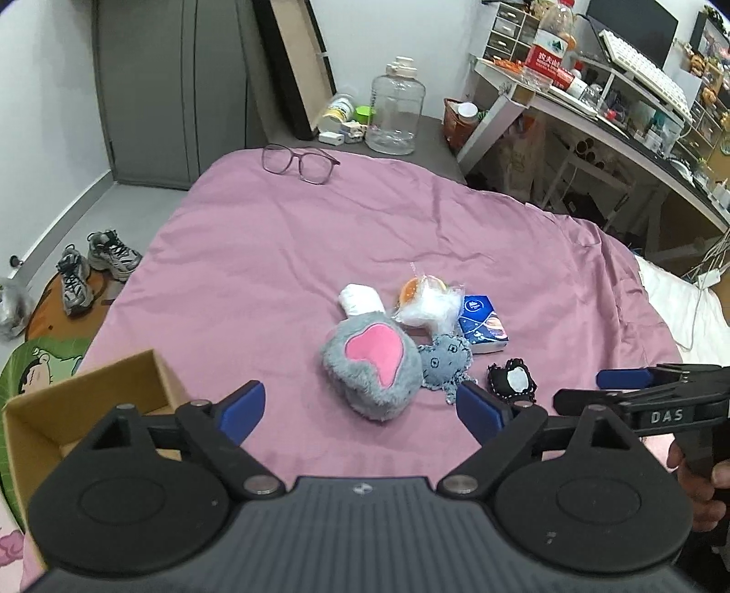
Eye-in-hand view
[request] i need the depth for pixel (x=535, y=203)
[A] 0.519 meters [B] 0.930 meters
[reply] [B] 0.930 meters
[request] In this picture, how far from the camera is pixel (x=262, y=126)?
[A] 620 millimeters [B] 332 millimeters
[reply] [A] 620 millimeters
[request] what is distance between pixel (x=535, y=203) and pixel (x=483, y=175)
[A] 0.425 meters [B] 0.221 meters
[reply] [B] 0.221 meters
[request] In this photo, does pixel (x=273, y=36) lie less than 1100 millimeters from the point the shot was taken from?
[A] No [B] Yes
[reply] [B] Yes
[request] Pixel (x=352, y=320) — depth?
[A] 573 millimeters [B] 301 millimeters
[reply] [B] 301 millimeters
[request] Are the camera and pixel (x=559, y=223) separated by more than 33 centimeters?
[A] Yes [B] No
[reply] [A] Yes
